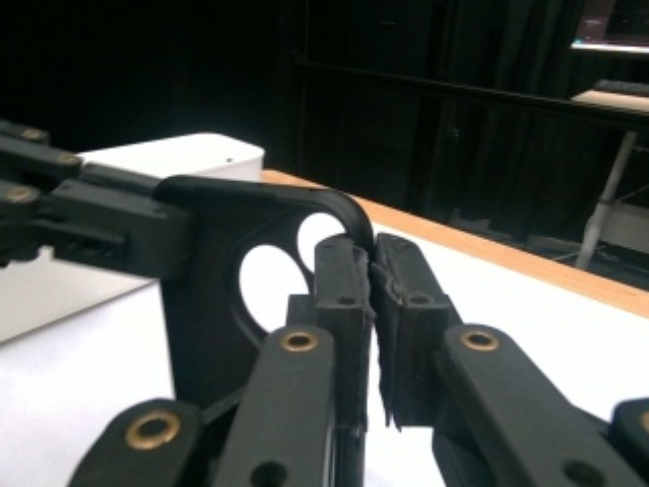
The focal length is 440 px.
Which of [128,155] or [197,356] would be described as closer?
[197,356]

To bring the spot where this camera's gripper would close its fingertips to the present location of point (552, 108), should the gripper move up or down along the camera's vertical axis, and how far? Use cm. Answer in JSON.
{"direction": "up", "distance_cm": 31.5}

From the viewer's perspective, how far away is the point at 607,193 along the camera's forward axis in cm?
147.1

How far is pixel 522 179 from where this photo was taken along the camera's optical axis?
1.955m

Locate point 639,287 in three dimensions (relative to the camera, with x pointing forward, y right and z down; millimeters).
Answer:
(1727, 1248, 172)

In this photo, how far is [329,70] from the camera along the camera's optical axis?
130.7 cm

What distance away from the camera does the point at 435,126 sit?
4.955 feet

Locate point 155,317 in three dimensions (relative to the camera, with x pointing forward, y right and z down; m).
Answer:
(0.338, -0.130, 0.057)

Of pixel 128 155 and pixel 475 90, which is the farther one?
pixel 475 90

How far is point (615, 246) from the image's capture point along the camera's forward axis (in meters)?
1.857

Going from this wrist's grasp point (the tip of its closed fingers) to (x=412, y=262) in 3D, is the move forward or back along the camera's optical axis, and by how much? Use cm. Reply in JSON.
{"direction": "back", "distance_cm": 1.7}

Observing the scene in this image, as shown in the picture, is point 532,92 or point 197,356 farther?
point 532,92

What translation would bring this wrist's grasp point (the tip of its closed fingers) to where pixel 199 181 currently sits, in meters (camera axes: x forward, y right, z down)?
(0.030, -0.049, -0.026)

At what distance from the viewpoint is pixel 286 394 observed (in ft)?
0.189

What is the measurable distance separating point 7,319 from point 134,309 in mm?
82

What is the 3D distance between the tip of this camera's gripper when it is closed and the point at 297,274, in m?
0.299

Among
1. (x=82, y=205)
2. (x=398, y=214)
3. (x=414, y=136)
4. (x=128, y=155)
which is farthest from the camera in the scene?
(x=414, y=136)

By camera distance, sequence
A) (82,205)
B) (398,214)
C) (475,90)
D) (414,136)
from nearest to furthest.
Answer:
(82,205) → (398,214) → (475,90) → (414,136)

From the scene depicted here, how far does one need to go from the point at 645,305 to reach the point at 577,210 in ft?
5.404

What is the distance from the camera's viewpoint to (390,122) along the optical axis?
157.9 cm

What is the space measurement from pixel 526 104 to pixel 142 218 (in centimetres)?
109.8

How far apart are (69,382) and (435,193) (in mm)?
1494

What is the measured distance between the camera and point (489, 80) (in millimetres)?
1968

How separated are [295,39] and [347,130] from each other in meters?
0.421

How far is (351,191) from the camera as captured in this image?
178.0cm

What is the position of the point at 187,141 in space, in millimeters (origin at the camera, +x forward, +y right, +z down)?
(448, -139, -104)

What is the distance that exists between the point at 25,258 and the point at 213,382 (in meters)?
0.074
